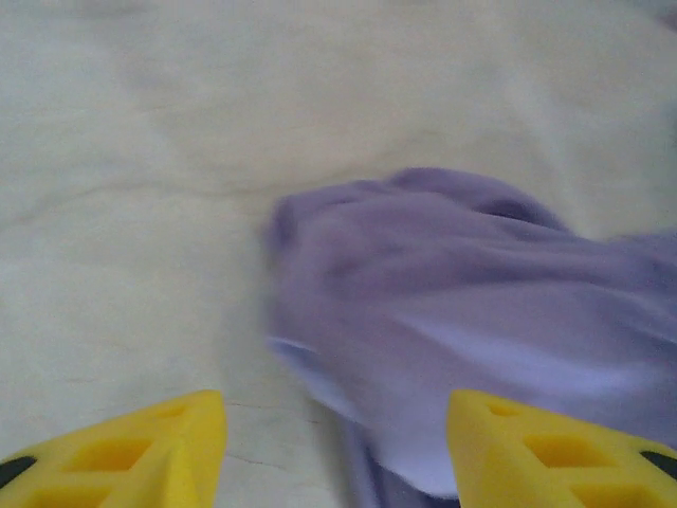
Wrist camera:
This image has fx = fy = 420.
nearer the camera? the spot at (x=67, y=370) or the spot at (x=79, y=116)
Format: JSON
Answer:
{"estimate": "spot at (x=67, y=370)"}
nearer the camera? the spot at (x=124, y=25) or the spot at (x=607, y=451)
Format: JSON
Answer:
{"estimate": "spot at (x=607, y=451)"}
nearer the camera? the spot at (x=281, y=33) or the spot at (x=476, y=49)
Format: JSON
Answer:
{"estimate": "spot at (x=281, y=33)"}
